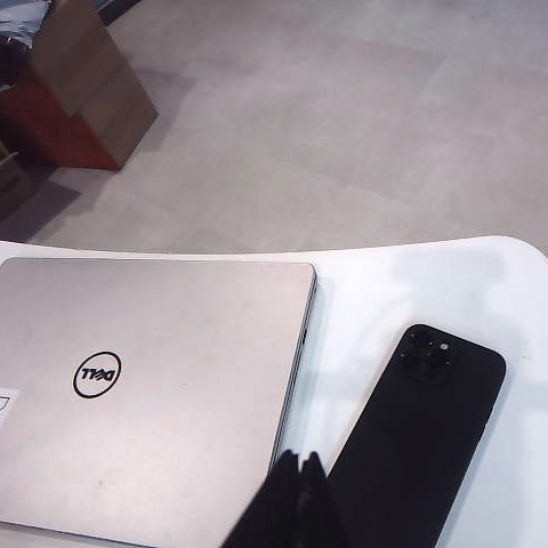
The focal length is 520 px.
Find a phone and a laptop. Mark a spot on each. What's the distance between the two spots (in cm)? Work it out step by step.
Phone: pixel (418, 456), depth: about 34.9 cm
Laptop: pixel (139, 389), depth: about 40.6 cm
Offset across the image: about 21.2 cm
Depth offset = 40.6 - 34.9 = 5.7 cm
Total distance = sqrt(offset across the image^2 + depth offset^2) = sqrt(21.2^2 + 5.7^2) = 22.0 cm
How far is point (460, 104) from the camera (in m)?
1.596
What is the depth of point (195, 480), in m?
0.357
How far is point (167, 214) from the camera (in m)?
1.560
